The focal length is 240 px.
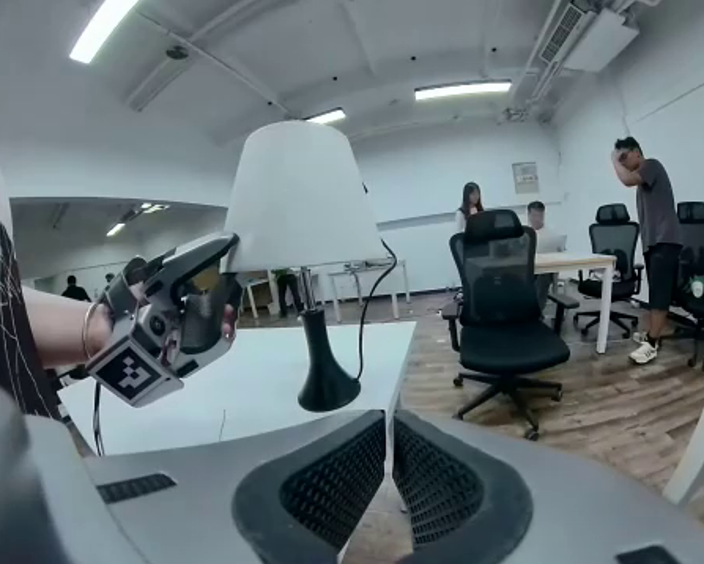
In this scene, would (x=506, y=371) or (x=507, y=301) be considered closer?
(x=506, y=371)

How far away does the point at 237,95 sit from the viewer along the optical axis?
9.260 feet

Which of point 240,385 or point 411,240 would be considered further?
point 411,240

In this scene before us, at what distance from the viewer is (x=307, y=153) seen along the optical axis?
0.246 metres

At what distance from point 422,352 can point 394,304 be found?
116.4 cm

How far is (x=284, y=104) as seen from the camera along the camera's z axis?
3.107 metres

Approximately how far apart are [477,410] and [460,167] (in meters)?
3.834

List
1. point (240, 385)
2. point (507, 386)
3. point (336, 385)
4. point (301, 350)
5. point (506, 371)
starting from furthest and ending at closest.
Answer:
point (507, 386) → point (506, 371) → point (301, 350) → point (240, 385) → point (336, 385)

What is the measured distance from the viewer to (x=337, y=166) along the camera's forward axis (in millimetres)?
259

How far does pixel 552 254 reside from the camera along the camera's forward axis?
5.033 feet

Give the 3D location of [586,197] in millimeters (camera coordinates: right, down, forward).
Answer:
(3366, -1319, 2401)

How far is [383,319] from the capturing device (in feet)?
10.618

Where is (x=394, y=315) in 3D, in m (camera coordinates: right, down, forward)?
(0.587, 0.472, 3.252)

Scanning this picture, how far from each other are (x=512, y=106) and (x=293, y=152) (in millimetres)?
4371

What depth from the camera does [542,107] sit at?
2.622m

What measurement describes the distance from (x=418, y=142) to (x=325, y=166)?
14.321 feet

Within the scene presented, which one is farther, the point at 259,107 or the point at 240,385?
the point at 259,107

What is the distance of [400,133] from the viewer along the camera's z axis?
3834mm

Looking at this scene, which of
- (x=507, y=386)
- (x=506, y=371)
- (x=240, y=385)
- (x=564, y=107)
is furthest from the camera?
(x=564, y=107)

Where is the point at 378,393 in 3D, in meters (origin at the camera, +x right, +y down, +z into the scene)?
(0.036, 0.162, 0.326)

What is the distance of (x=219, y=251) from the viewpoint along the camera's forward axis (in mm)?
247

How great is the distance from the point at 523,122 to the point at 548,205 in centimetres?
156.3

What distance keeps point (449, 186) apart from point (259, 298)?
4406mm
